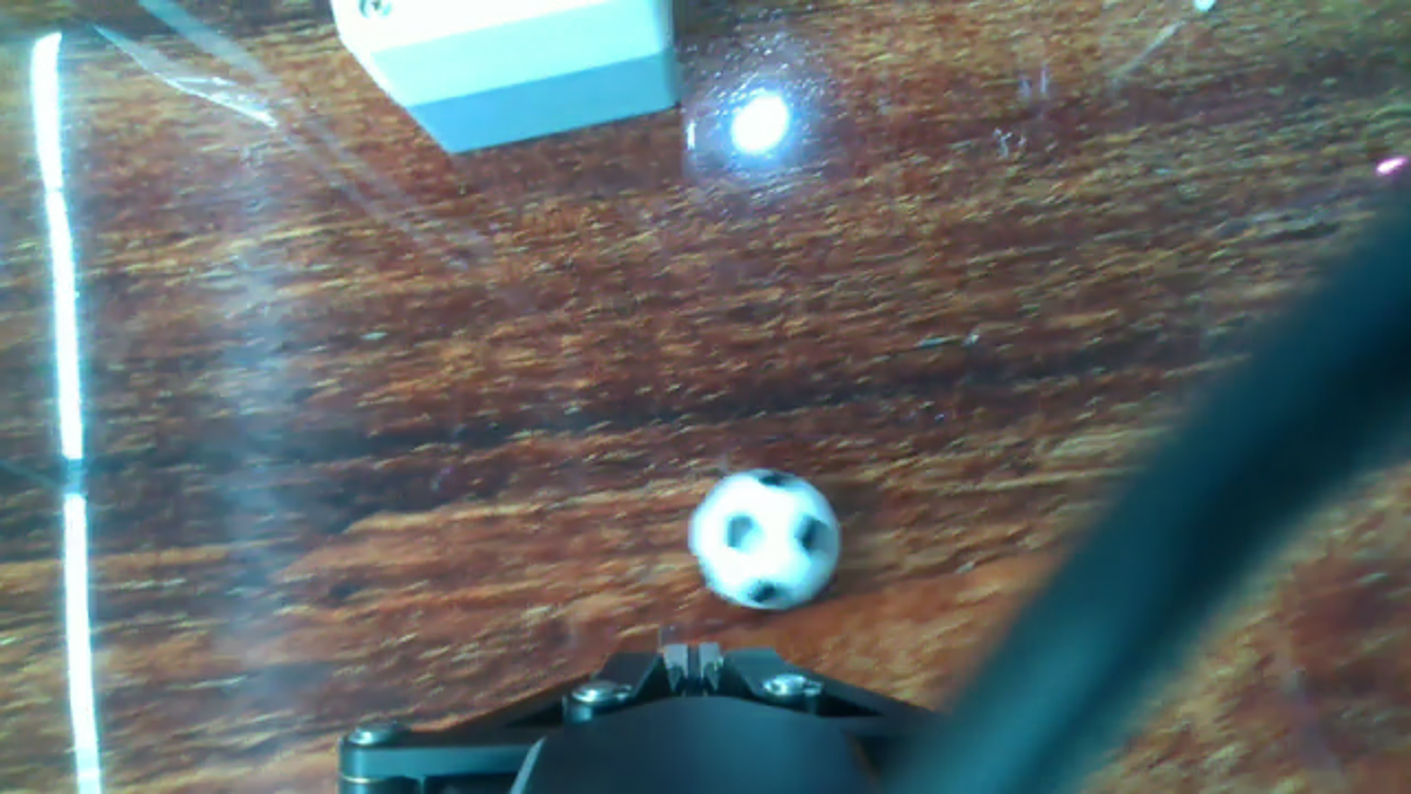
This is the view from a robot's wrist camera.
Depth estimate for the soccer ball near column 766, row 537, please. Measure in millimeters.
248 millimeters, roughly.

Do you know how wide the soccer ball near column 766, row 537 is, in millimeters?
Best guess: 38 millimeters.

